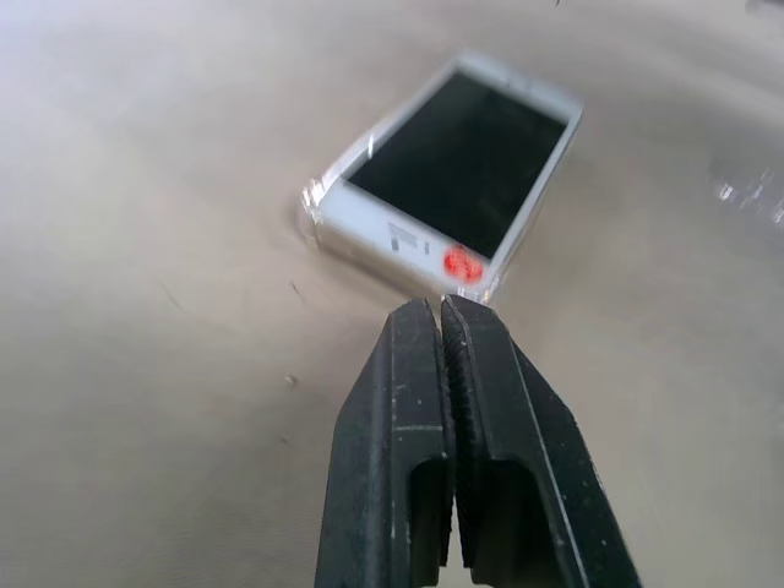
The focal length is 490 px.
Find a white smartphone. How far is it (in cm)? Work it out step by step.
Location: (431, 201)
Edge pixels: (369, 131), (534, 214)
Span in the image = sqrt((534 - 369)^2 + (214 - 131)^2) = 185 px
True span ≈ 5.8 cm
Depth = focal length * true span / span in the image = 490 * 5.8 / 185 = 15.4 cm
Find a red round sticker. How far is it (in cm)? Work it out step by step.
Location: (461, 266)
Edge pixels: (446, 252), (478, 281)
Span in the image = sqrt((478 - 446)^2 + (281 - 252)^2) = 43 px
True span ≈ 1.1 cm
Depth = focal length * true span / span in the image = 490 * 1.1 / 43 = 12.5 cm
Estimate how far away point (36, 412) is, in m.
0.08
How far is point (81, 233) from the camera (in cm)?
10.7
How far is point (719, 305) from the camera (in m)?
0.16
